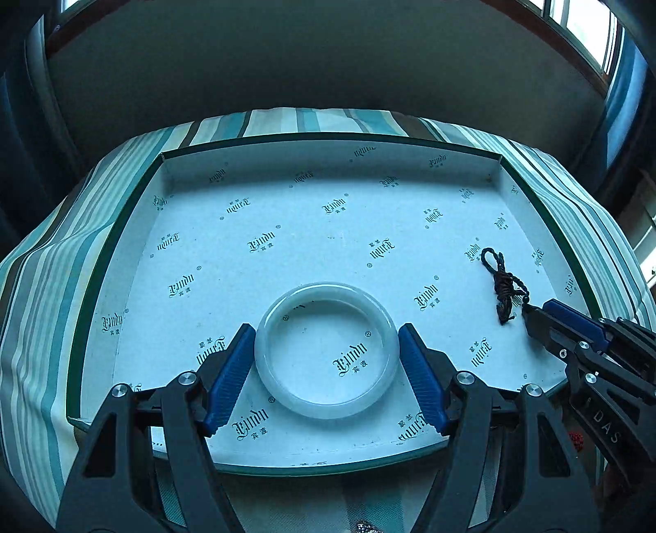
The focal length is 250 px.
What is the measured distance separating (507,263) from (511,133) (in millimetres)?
830

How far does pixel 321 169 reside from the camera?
20.5cm

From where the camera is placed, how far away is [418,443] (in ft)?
0.316

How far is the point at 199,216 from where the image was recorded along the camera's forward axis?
0.175 metres

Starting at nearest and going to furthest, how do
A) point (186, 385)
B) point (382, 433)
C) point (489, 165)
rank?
point (186, 385) < point (382, 433) < point (489, 165)

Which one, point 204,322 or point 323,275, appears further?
point 323,275

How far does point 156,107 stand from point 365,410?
2.420ft

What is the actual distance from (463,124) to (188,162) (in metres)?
0.772

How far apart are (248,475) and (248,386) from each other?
0.052m

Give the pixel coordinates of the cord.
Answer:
(502, 287)

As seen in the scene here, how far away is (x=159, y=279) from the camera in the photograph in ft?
0.464

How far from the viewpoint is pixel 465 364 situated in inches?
4.75

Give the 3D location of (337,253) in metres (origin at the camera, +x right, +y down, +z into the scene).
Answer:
(0.006, -0.008, 0.161)

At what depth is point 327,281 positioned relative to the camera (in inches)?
5.83

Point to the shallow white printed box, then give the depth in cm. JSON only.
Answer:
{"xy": [287, 230], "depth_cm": 17.0}

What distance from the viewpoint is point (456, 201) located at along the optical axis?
0.658 ft

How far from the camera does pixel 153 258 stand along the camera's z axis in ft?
0.494

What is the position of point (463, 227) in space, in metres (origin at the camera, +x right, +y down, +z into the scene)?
(0.110, -0.031, 0.183)

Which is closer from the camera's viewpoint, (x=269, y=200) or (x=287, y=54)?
(x=269, y=200)

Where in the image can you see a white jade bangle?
(326, 351)
